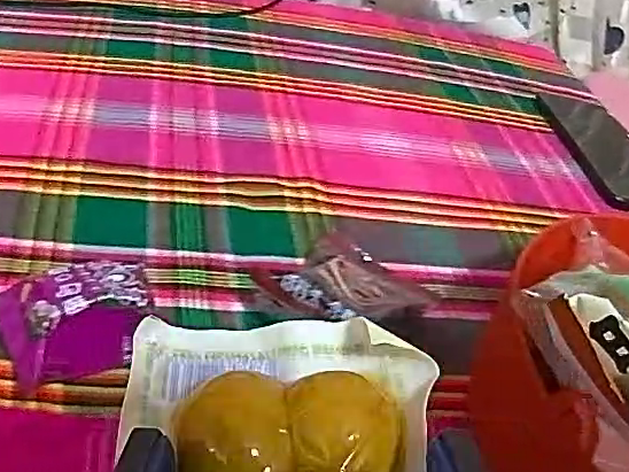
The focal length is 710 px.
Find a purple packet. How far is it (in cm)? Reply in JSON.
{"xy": [70, 319], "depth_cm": 24.5}
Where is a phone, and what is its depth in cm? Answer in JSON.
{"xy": [606, 154], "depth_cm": 52.0}
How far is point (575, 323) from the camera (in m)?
0.14
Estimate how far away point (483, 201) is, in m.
0.43
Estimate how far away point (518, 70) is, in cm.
64.7
